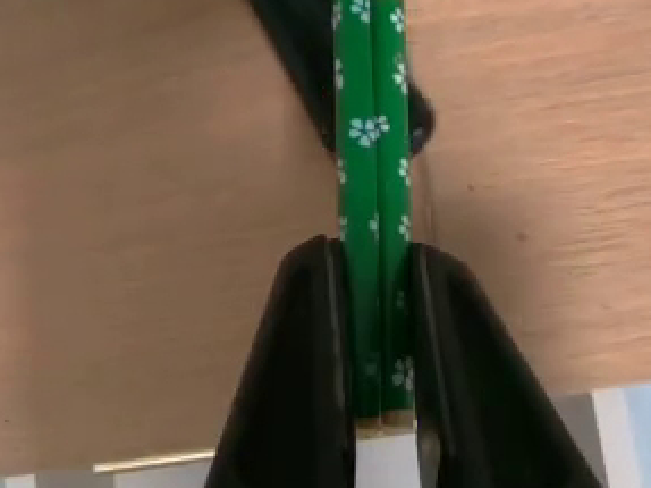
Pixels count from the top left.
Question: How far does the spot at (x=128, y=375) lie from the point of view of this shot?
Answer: 171mm

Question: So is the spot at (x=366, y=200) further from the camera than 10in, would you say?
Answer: No

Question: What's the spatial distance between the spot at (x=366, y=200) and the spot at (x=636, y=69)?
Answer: 88mm

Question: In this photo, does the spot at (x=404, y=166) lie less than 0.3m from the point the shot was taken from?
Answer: Yes

